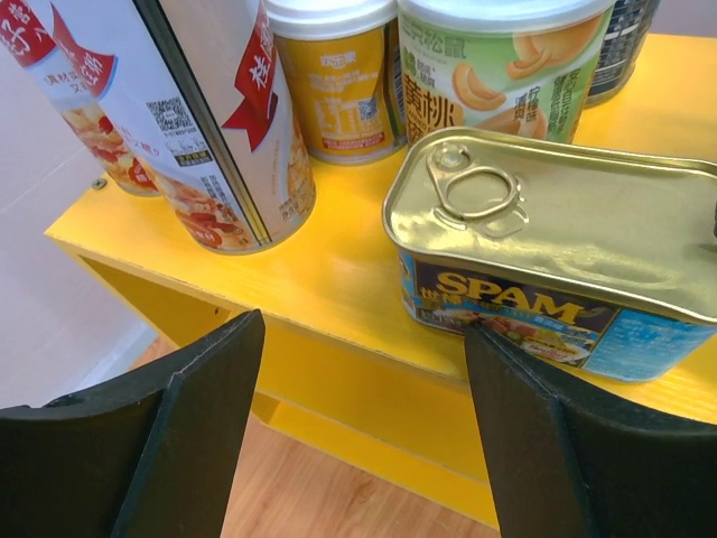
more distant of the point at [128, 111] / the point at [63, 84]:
The point at [63, 84].
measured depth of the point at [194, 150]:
5.8 inches.
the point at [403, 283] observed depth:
5.6 inches.
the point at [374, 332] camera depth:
6.5 inches.
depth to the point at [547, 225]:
4.7 inches.
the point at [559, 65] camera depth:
5.5 inches.
